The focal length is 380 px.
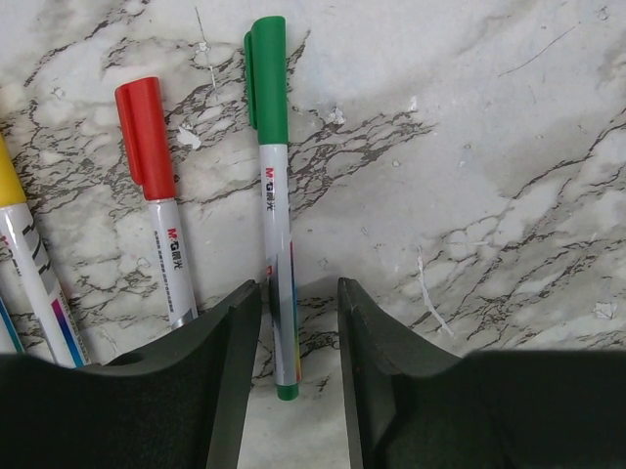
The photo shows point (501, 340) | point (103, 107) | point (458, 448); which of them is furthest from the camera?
point (501, 340)

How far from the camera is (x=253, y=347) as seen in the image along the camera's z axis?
0.13m

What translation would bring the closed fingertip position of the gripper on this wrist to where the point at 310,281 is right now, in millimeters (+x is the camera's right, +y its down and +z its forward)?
(5, -2, 4)

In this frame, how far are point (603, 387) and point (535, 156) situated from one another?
0.15 metres

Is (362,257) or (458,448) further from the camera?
(362,257)

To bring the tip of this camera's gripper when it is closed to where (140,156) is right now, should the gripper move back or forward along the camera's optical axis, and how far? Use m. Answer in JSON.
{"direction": "back", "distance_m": 0.020}

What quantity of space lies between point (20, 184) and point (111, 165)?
3.0 centimetres

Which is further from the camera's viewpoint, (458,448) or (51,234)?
(51,234)

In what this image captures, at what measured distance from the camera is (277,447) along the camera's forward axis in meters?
0.16

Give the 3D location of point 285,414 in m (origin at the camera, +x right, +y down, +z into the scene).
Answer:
(-0.013, 0.074, 0.162)

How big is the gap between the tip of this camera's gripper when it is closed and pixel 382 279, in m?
0.04

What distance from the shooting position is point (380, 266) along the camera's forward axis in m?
0.16

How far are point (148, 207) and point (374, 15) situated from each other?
0.11 meters

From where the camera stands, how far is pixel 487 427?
3.3 centimetres

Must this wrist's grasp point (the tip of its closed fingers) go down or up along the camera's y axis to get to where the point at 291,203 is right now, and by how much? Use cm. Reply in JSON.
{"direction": "up", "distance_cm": 3.2}

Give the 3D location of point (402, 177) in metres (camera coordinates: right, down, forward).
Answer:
(0.034, -0.024, 0.150)

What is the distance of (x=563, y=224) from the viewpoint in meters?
0.16

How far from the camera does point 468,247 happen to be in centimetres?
15.8

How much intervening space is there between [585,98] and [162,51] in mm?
164

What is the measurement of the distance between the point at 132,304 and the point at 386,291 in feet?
0.33

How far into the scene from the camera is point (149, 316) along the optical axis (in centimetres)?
14.9

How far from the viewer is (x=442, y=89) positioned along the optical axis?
0.15 meters

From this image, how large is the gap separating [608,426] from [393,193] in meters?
0.12

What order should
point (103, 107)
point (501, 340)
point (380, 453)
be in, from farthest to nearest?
point (501, 340) → point (103, 107) → point (380, 453)

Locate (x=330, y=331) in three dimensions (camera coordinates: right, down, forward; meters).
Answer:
(0.006, 0.038, 0.158)

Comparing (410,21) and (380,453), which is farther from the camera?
(410,21)

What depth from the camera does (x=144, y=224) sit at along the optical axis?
0.469 ft
